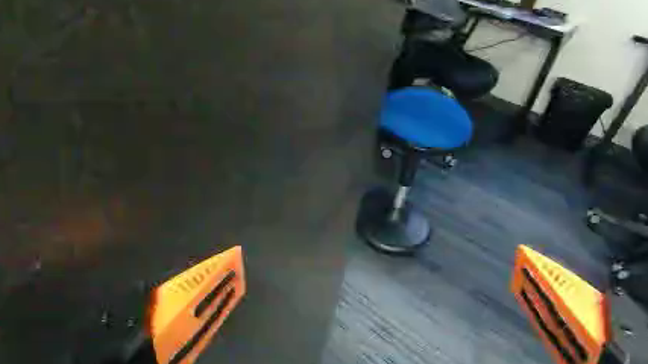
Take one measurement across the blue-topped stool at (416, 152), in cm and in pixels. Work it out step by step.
Physical size: about 60.9 cm
Endpoints: (383, 252), (437, 91)
Apparent size = sqrt((437 - 383)^2 + (252 - 91)^2) = 170 px
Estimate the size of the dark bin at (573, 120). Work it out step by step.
Physical size: about 43.1 cm
Endpoints: (563, 148), (586, 85)
Apparent size = sqrt((586 - 563)^2 + (148 - 85)^2) = 67 px
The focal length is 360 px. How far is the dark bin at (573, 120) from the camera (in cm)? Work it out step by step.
Depth = focal length * physical size / apparent size = 360 * 43.1 / 67 = 231.6 cm
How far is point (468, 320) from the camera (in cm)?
122.3
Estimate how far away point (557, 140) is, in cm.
251.9
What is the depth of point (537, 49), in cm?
255.4
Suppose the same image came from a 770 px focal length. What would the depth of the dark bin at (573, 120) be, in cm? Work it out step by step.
Depth = focal length * physical size / apparent size = 770 * 43.1 / 67 = 495.3 cm
